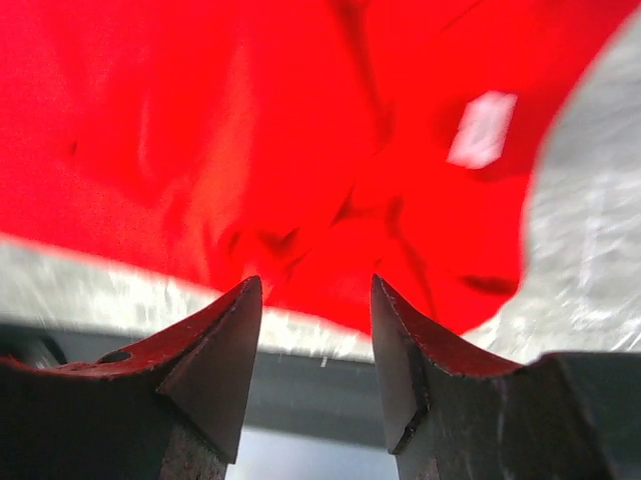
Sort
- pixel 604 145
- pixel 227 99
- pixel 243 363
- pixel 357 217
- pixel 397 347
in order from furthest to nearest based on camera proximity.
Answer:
pixel 357 217 > pixel 227 99 > pixel 604 145 > pixel 243 363 > pixel 397 347

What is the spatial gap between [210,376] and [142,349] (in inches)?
0.62

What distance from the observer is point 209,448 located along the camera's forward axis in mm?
87

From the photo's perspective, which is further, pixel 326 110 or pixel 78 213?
pixel 78 213

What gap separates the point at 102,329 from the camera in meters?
0.362

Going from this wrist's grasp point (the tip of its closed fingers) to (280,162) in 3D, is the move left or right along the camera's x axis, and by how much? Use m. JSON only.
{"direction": "left", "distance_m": 0.020}

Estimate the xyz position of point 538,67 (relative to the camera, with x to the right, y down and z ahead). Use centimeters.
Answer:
(8.5, -6.9, 15.7)

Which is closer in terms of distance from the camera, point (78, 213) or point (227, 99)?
point (227, 99)

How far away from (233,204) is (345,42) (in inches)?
4.39

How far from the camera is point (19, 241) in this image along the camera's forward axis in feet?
1.036

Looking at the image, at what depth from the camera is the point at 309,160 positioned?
20.7 cm

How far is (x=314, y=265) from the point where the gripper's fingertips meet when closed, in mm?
96

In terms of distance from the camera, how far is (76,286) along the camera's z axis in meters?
0.333

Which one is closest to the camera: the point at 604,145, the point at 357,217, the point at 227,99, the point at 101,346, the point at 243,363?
the point at 243,363

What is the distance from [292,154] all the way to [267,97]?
0.031 metres

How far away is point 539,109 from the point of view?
6.57 inches

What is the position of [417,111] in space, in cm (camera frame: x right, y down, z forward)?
(4.0, -5.7, 17.7)

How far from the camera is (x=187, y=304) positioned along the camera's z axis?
0.309 metres

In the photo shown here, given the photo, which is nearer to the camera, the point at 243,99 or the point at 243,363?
the point at 243,363

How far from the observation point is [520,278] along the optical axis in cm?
21.4

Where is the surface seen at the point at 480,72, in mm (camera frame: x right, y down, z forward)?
(62, -68, 161)

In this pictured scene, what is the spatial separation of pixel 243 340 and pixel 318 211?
11.5cm

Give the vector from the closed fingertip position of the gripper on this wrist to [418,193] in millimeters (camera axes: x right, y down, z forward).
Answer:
(51, -41, 53)

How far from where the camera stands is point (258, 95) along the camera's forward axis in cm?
19.3

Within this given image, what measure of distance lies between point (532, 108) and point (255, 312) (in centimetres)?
14.2

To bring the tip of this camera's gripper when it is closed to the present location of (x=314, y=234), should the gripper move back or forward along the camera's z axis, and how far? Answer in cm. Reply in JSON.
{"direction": "forward", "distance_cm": 8.2}

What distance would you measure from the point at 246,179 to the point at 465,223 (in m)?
0.122
